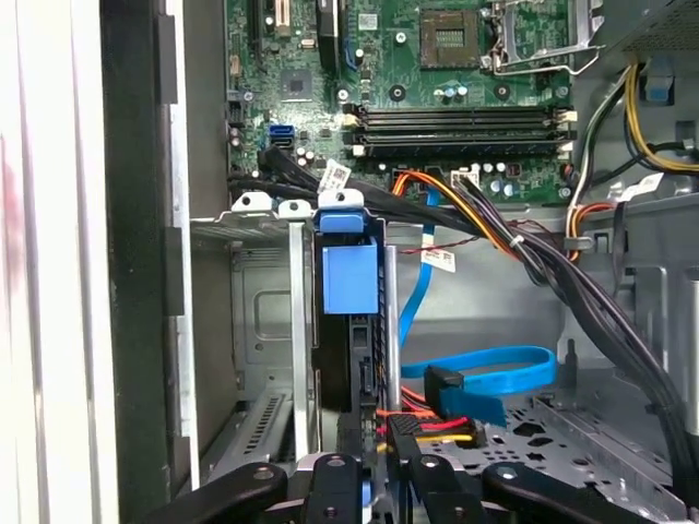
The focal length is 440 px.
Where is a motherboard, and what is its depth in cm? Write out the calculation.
Pixel: (437, 66)
Opposite edges: (228, 102), (569, 102)
Size in pixels = 569 - 228 = 341 px
True size ~ 24.2 cm
Depth = focal length * true size / size in pixels = 440 * 24.2 / 341 = 31.2 cm
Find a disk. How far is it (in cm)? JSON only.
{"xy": [352, 328], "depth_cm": 17.3}
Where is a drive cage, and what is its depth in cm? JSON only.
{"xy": [298, 328], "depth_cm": 17.0}
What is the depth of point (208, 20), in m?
0.258
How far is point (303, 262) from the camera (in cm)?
17.1
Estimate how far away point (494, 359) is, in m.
0.205
